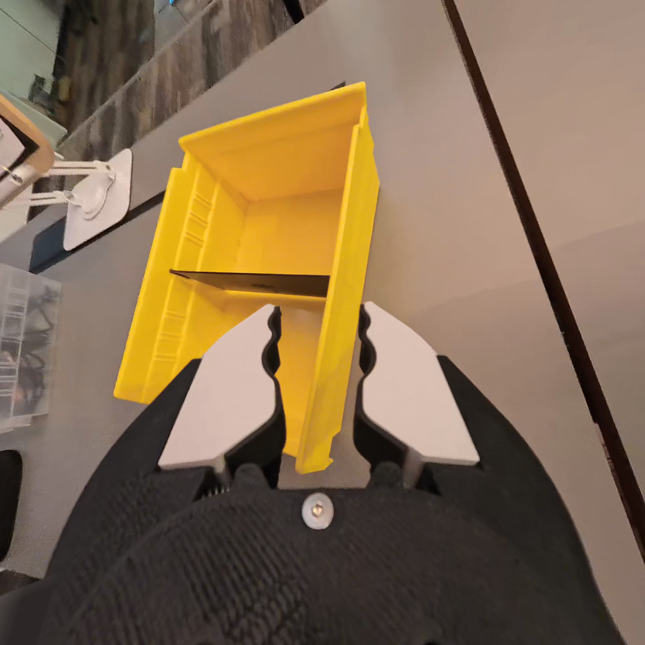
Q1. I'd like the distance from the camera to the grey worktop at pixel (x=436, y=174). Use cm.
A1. The grey worktop at pixel (x=436, y=174) sits about 27.1 centimetres away.

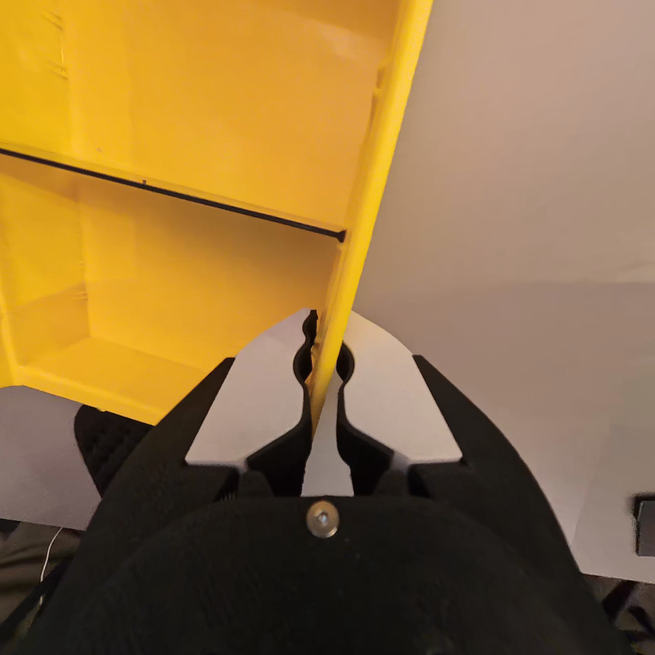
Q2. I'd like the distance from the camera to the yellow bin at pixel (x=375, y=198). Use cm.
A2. The yellow bin at pixel (x=375, y=198) sits about 8.1 centimetres away.

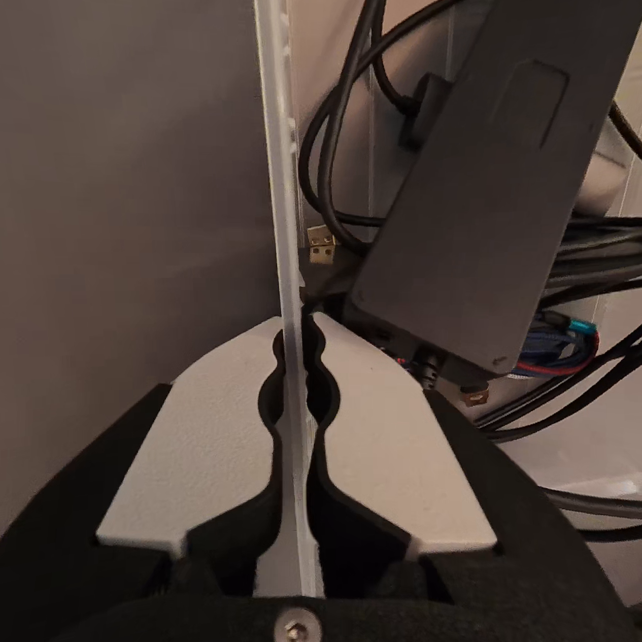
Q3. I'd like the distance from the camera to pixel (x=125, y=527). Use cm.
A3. Pixel (x=125, y=527) sits about 6.1 centimetres away.

